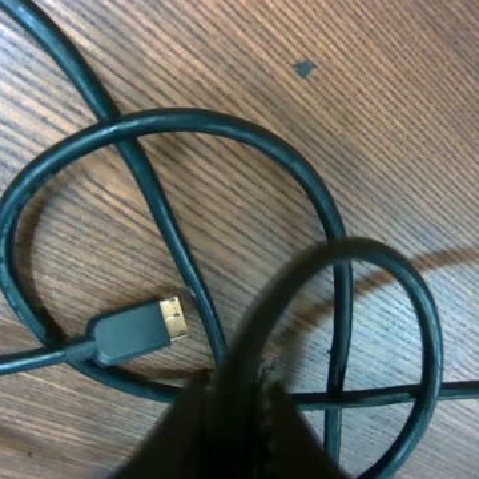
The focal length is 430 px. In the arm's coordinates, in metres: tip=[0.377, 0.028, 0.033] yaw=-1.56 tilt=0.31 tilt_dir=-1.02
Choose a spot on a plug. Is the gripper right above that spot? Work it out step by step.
Plug: at (137, 330)
Going straight down, the gripper lands at: (202, 311)
Error right in the image ≈ -0.020 m
Error up in the image ≈ -0.001 m
Image right, in the arm's axes = (cos(yaw), sin(yaw)) = (cos(-1.56), sin(-1.56)) = (0.011, -1.000)
Image up, in the arm's axes = (-sin(yaw), cos(yaw)) = (1.000, 0.011)
Move = error right * image right + error up * image up = -0.020 * (0.011, -1.000) + (-0.001) * (1.000, 0.011) = (-0.001, 0.020) m
Target = tip + move = (0.377, 0.028) + (-0.001, 0.020) = (0.376, 0.048) m
Length of the move = sqrt((-0.001)^2 + 0.020^2) = 0.02002 m
Lined up (within 0.02 m)? 0.02002 >= 0.02, so no
